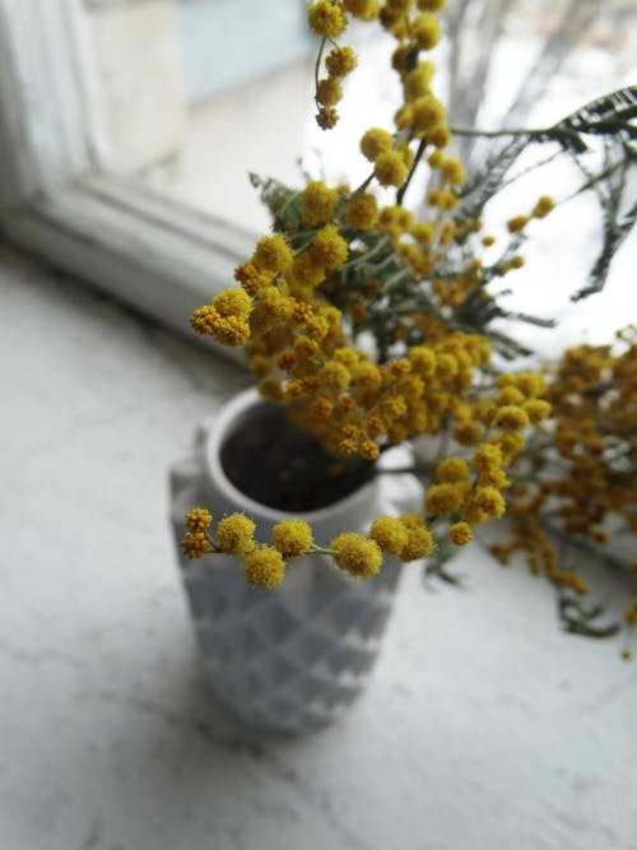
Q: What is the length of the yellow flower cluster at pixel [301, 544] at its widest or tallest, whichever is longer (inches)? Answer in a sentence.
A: It's about 2.3in long.
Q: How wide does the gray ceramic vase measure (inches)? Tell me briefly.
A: Just about 2.8in.
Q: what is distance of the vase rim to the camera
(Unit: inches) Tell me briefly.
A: Close to 13.8in.
